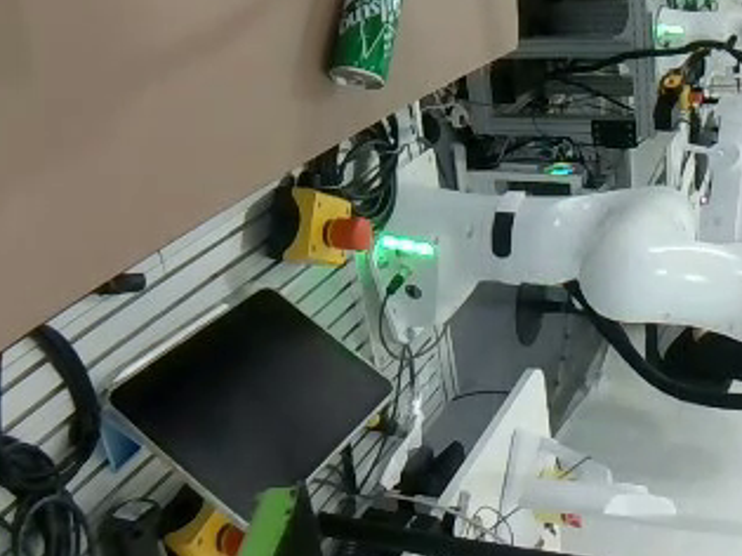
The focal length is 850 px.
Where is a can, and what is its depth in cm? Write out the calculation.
Position in the image: (373, 15)
Edge pixels: (341, 8), (399, 20)
Span in pixels = √((399 - 341)² + (20 - 8)²) = 59 px
Actual span ≈ 5.3 cm
Distance = focal length × actual span / span in pixels = 850 × 5.3 / 59 = 76.4 cm
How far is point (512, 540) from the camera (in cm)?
133.1
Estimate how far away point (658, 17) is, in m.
2.569
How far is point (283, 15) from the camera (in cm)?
67.5
